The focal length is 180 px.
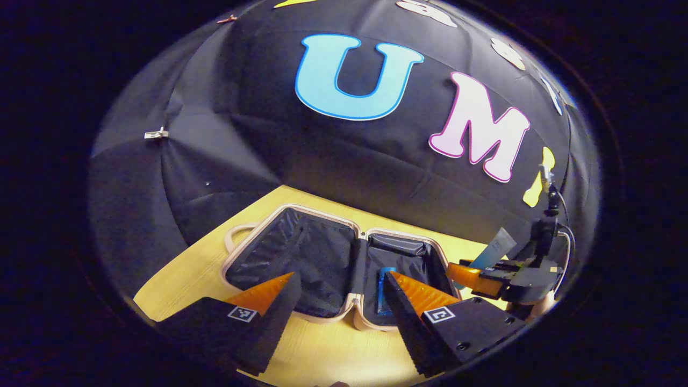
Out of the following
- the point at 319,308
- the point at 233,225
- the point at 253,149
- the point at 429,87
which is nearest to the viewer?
the point at 319,308

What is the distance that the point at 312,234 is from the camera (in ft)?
1.28

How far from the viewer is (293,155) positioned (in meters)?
0.53

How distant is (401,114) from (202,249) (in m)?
0.61

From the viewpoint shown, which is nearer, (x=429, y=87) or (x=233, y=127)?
(x=429, y=87)

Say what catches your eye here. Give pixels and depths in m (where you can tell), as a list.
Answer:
- small suitcase (301,252): 0.328 m
- blue bottle (386,290)
- looped handle (239,232): 0.380 m

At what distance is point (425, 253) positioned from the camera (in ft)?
1.41

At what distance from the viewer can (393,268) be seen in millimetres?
382

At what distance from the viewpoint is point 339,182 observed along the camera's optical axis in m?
0.56

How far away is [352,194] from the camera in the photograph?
23.13 inches

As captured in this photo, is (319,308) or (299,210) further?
(299,210)

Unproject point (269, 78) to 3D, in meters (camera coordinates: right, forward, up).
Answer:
(-0.215, 0.352, 0.395)

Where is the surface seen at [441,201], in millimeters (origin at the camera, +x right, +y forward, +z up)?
(323, 500, -15)

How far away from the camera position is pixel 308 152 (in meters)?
0.51

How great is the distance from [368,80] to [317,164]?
0.33 meters

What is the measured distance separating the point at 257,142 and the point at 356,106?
363 millimetres

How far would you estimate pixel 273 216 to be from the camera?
0.38 metres

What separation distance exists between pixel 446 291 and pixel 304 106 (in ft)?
2.04
